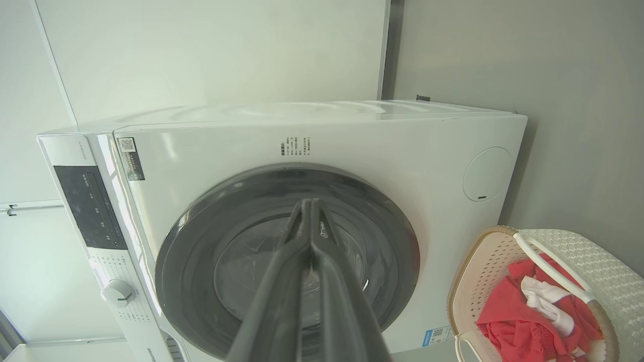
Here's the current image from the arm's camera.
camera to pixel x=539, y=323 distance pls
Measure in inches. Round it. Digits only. 15
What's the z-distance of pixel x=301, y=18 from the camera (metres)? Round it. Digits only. 0.86
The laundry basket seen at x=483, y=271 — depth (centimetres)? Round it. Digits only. 48
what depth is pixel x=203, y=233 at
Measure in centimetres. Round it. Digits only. 41
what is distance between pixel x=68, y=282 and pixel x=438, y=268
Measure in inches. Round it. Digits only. 74
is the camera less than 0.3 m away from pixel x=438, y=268 No
